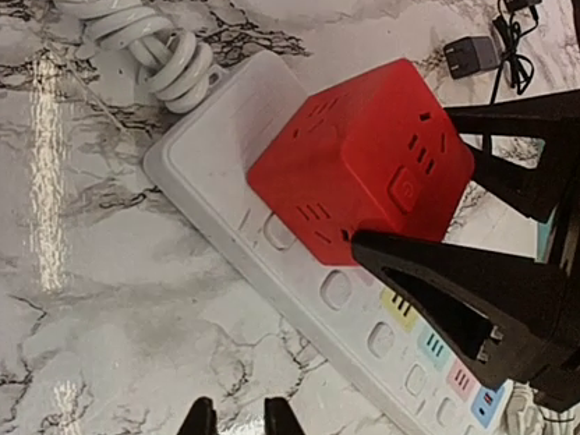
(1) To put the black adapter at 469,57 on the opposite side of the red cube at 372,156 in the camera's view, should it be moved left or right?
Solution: Left.
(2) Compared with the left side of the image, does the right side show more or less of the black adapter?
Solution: More.
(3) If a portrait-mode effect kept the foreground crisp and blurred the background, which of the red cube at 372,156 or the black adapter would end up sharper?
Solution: The red cube.
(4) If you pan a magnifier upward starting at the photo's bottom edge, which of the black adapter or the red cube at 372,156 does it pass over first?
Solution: The red cube.
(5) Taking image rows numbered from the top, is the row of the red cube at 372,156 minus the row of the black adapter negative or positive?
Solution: Positive.
